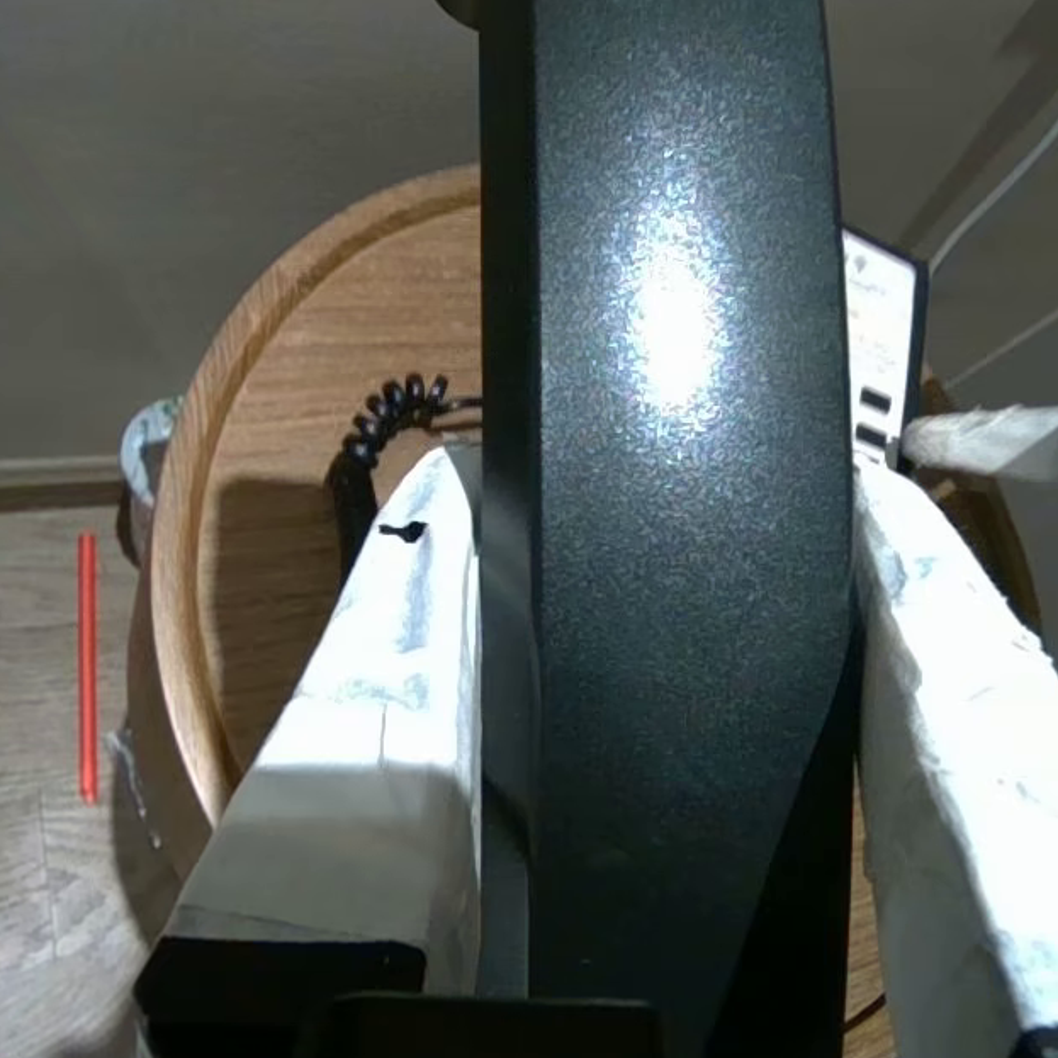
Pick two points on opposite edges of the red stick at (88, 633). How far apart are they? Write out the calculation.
Physical span ≈ 24.1 cm
Endpoints: (88, 532), (88, 804)
Apparent span = 804 - 532 = 272 px
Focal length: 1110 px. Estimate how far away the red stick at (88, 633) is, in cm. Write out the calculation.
Distance from the camera = focal length × physical span / apparent span = 1110 × 24.1 / 272 = 98.3 cm
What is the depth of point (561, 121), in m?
0.101
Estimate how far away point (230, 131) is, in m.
0.560
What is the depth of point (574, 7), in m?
0.102
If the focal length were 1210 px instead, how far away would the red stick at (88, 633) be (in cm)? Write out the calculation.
Distance from the camera = focal length × physical span / apparent span = 1210 × 24.1 / 272 = 107.2 cm
